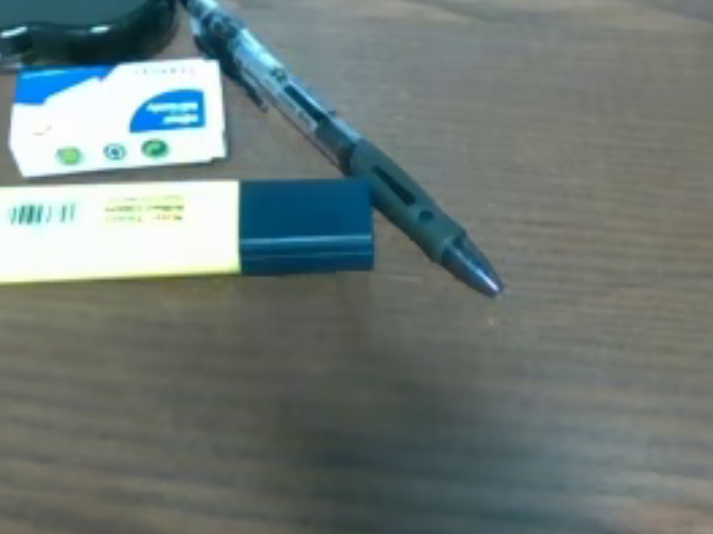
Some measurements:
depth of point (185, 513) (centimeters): 19.0
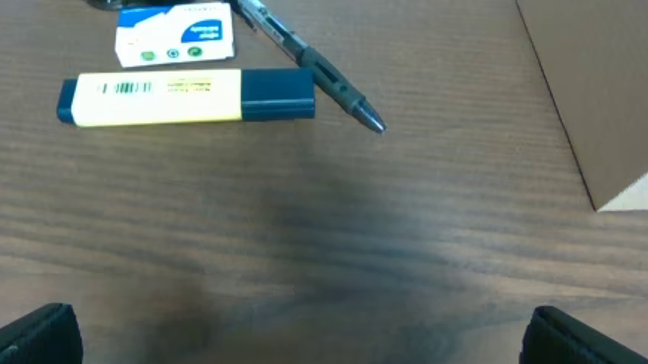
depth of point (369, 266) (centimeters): 19.6
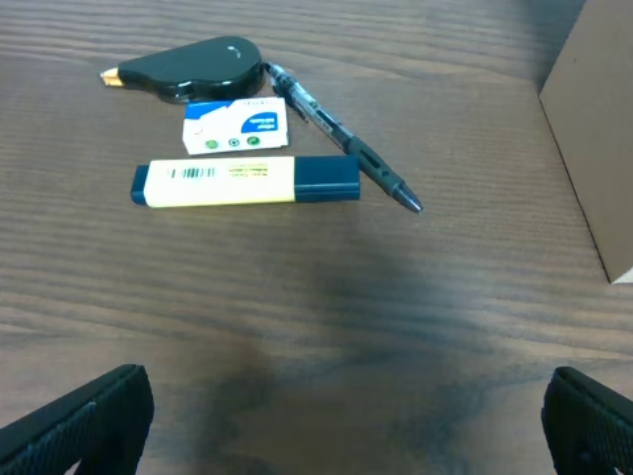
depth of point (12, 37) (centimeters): 30.6
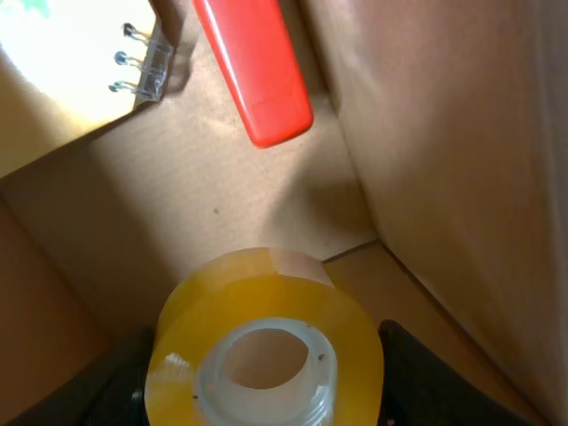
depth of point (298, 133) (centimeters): 11.0
